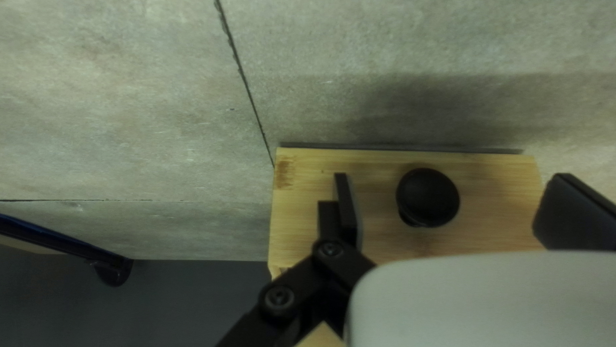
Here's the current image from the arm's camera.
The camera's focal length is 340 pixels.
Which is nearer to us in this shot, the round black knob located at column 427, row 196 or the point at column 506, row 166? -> The round black knob located at column 427, row 196.
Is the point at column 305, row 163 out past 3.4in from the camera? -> Yes.
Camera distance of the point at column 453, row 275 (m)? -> 0.076m.
